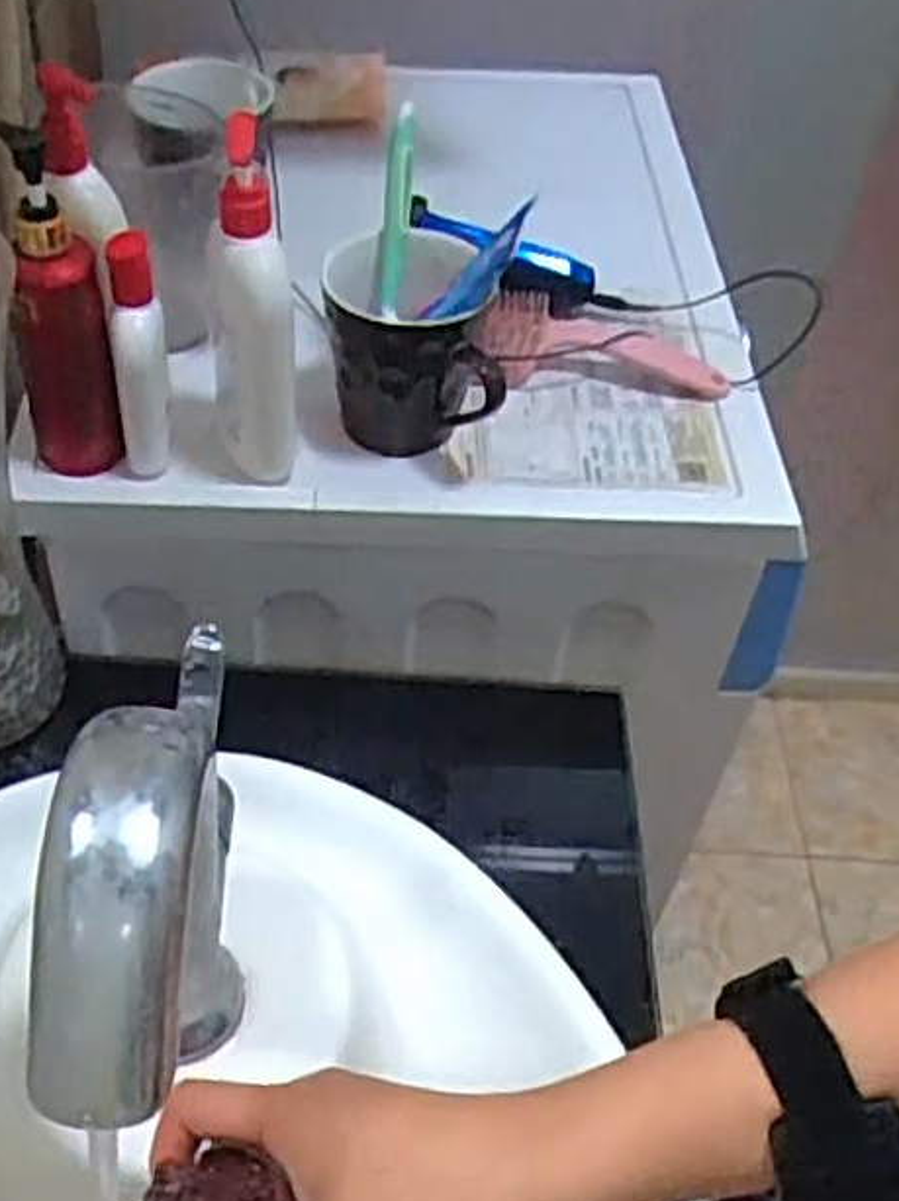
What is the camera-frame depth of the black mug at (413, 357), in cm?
73.5
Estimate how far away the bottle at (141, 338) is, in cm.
69.3
